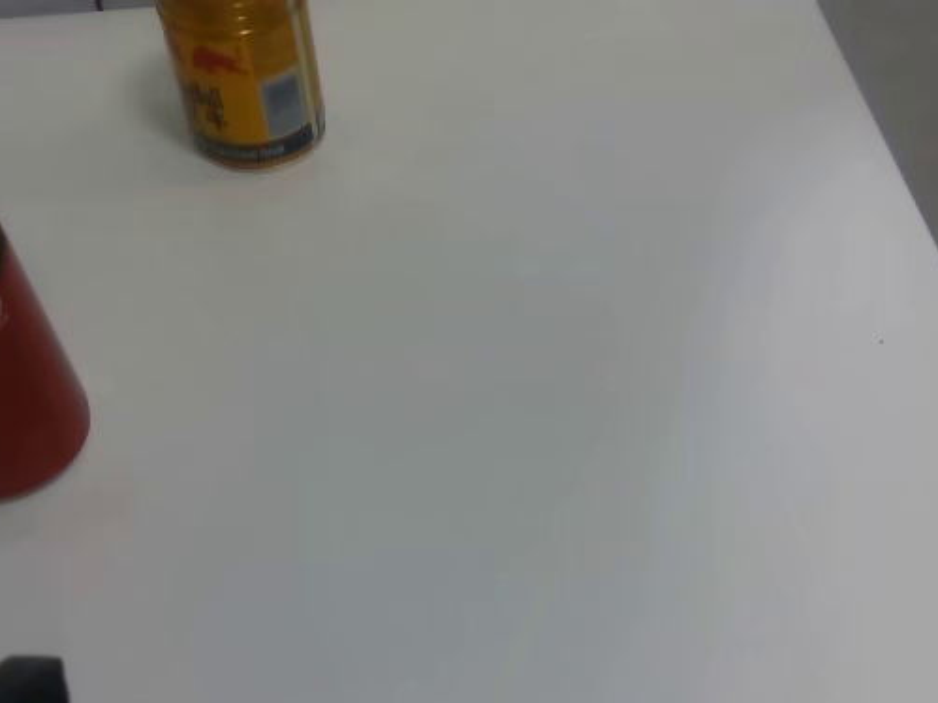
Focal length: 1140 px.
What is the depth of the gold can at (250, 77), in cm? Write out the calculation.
Physical size ≈ 6.1 cm
Edge pixels: (180, 88), (316, 67)
Size in the image = sqrt((316 - 180)^2 + (88 - 67)^2) = 138 px
Depth = focal length * physical size / size in the image = 1140 * 6.1 / 138 = 50.4 cm
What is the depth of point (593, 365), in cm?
47.2
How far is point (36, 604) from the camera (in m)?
0.404
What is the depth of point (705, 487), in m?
0.435
